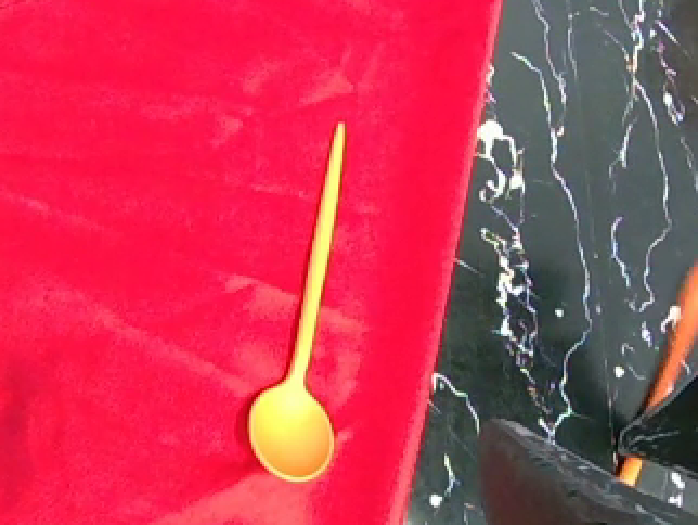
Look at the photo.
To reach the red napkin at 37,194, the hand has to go left.
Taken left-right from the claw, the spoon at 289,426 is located 21 millimetres right.
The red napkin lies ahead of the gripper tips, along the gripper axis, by 196 millimetres.
